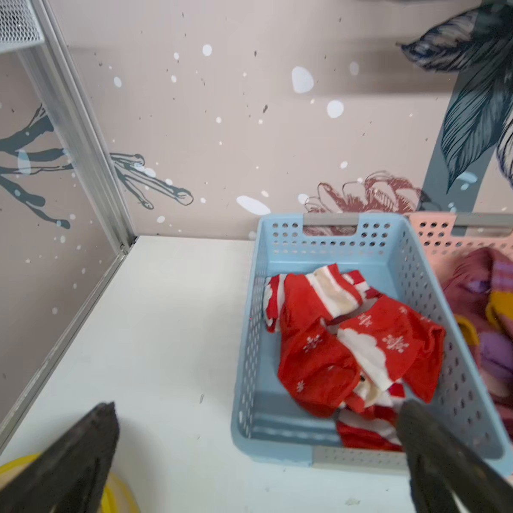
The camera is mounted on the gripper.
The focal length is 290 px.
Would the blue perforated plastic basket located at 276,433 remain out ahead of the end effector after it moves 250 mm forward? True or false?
False
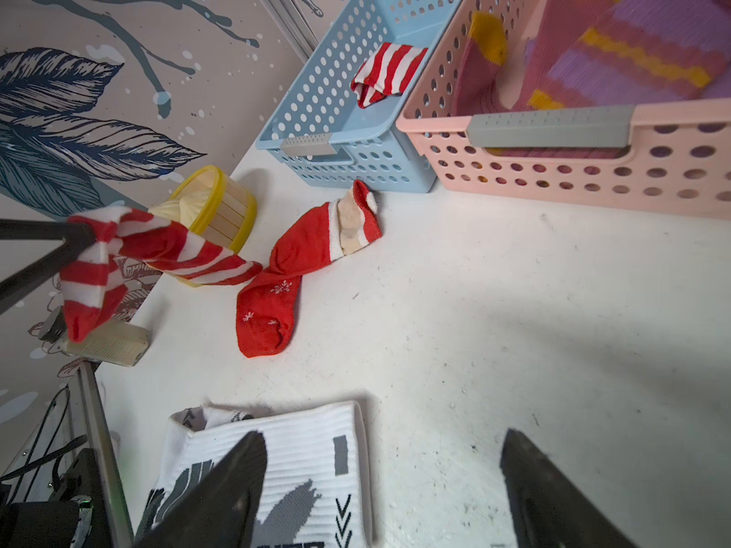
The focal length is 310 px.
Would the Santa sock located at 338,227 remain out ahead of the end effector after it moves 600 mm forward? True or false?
False
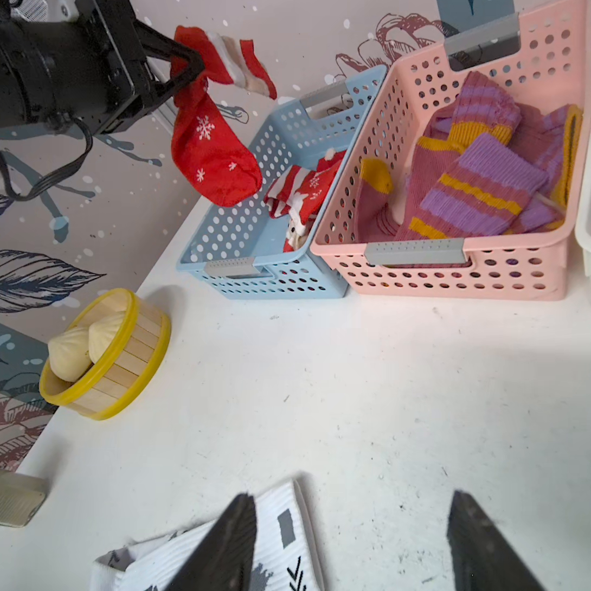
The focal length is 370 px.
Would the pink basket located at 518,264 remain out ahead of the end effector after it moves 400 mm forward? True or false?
False
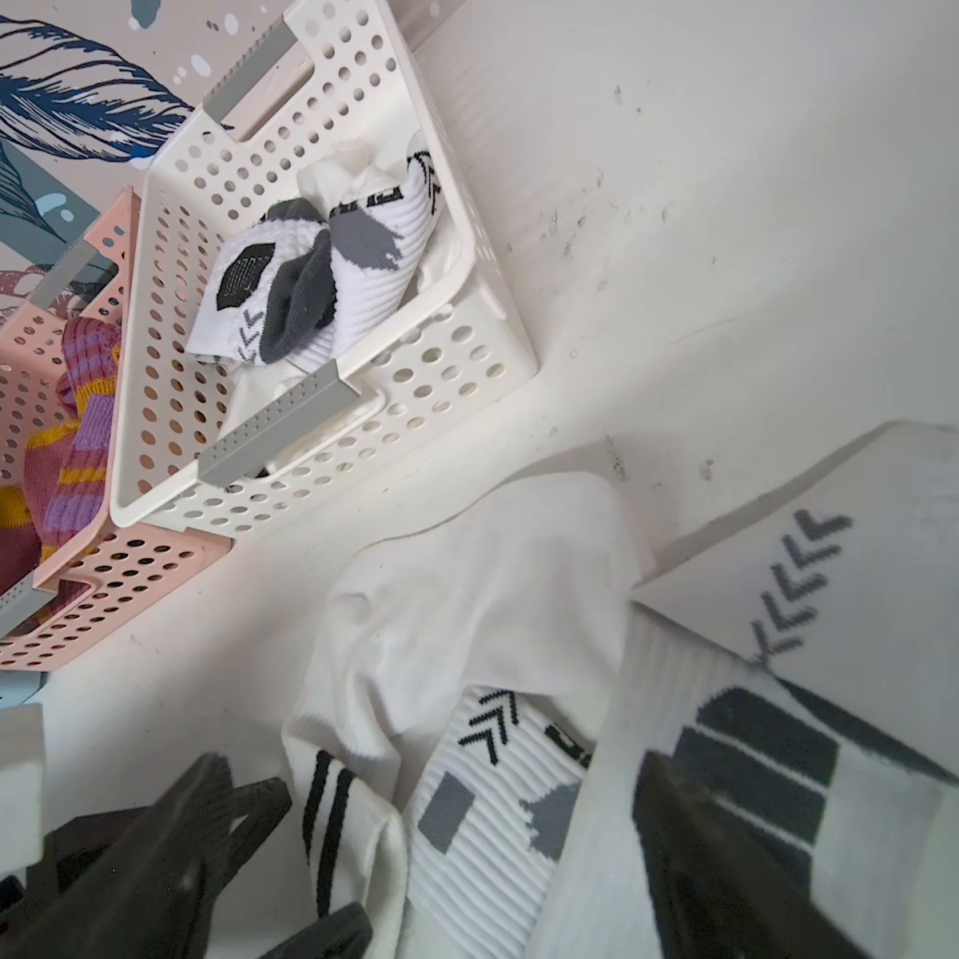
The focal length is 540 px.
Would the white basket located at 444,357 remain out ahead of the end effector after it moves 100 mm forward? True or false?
True
